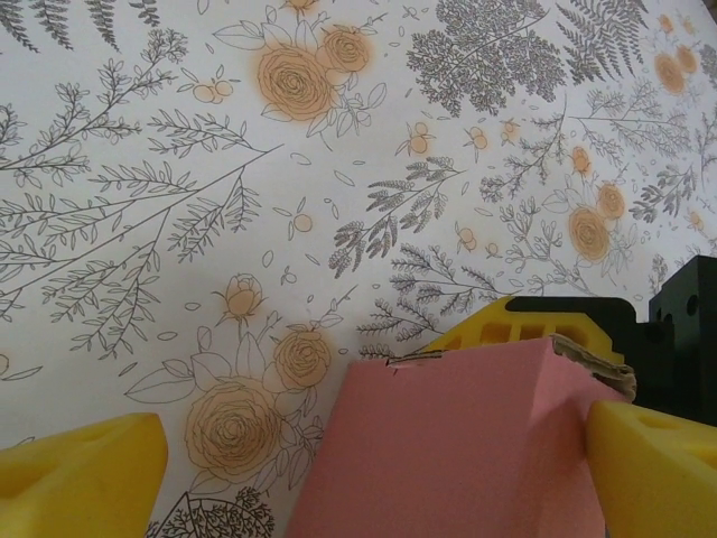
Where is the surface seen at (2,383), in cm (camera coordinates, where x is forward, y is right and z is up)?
(15.5, -12.9, -4.1)

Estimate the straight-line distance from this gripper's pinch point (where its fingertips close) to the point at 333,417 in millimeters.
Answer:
104

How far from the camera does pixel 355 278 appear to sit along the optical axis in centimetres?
22.2

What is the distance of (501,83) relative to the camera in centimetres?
29.8

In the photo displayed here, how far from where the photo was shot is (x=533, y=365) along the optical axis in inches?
4.10

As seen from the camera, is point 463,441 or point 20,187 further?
point 20,187

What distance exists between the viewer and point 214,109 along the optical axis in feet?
0.69

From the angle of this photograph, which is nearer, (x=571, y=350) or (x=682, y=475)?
(x=682, y=475)

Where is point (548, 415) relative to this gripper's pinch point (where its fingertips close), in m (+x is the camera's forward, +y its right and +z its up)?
(0.006, 0.041, 0.001)

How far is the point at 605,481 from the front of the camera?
0.281ft

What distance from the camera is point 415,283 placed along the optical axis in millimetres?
236

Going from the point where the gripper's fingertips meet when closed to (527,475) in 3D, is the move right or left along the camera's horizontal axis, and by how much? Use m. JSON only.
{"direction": "right", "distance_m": 0.034}

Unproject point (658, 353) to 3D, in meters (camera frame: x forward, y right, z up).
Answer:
(0.129, 0.088, -0.025)

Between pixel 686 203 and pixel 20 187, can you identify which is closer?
pixel 20 187

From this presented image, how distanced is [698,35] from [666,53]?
0.240 ft

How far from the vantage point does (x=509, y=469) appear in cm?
9.6

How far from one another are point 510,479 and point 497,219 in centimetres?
19.9

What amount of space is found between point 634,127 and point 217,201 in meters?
0.34

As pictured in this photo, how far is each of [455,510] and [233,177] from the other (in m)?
0.17

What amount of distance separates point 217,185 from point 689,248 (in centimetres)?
36.7

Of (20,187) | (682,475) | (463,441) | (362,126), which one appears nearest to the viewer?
(682,475)

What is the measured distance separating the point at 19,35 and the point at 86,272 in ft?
0.34

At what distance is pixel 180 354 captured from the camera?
0.18 meters

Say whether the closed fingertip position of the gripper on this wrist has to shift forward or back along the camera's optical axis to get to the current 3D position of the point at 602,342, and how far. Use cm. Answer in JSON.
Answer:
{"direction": "forward", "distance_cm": 3.8}

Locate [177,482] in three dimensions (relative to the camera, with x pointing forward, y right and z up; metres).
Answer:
(0.171, -0.073, -0.084)

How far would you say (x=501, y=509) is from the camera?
0.302 ft

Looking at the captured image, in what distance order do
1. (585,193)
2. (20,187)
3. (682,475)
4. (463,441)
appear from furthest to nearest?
(585,193)
(20,187)
(463,441)
(682,475)
